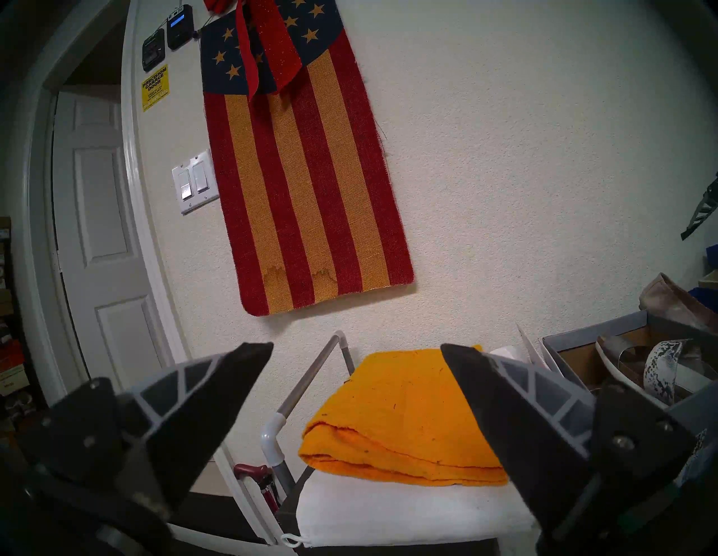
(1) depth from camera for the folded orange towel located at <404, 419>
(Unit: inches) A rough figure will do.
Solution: 9 in.
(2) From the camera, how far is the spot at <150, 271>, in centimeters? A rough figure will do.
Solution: 61 cm.
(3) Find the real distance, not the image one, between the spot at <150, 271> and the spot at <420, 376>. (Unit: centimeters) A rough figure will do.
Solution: 66 cm.
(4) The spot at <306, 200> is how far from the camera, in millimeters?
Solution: 515 mm.
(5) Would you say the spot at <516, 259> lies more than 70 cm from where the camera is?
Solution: No.
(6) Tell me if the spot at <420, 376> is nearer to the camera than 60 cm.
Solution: Yes.
